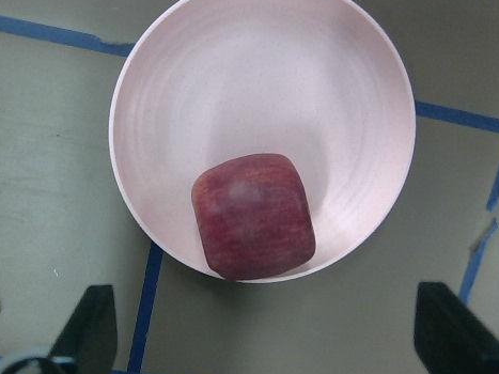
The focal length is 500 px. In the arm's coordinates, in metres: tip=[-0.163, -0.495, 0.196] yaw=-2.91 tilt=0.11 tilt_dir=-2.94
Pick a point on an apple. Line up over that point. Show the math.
Apple: at (251, 207)
Spot straight below the gripper: (227, 197)
Offset right in the picture ≈ 0.013 m
Offset up in the picture ≈ -0.005 m
Picture right, in the arm's axes = (cos(yaw), sin(yaw)) = (cos(-2.91), sin(-2.91)) = (-0.973, -0.230)
Picture up, in the arm's axes = (-sin(yaw), cos(yaw)) = (0.230, -0.973)
Move = offset right × picture right + offset up × picture up = 0.013 × (-0.973, -0.230) + (-0.005) × (0.230, -0.973) = (-0.014, 0.002) m
Goal = tip + move = (-0.163, -0.495) + (-0.014, 0.002) = (-0.177, -0.493) m
Length of the move = √((-0.014)² + 0.002²) = 0.014 m
Lined up already (within 0.02 m)? 0.014 < 0.02, so yes
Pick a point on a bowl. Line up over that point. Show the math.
Bowl: at (265, 61)
Spot straight below the gripper: (227, 197)
Offset right in the picture ≈ 0.032 m
Offset up in the picture ≈ 0.077 m
Picture right, in the arm's axes = (cos(yaw), sin(yaw)) = (cos(-2.91), sin(-2.91)) = (-0.973, -0.230)
Picture up, in the arm's axes = (-sin(yaw), cos(yaw)) = (0.230, -0.973)
Move = offset right × picture right + offset up × picture up = 0.032 × (-0.973, -0.230) + 0.077 × (0.230, -0.973) = (-0.013, -0.082) m
Goal = tip + move = (-0.163, -0.495) + (-0.013, -0.082) = (-0.176, -0.577) m
Length of the move = √((-0.013)² + (-0.082)²) = 0.083 m
Lined up already (within 0.02 m)? 0.083 ≥ 0.02, so no
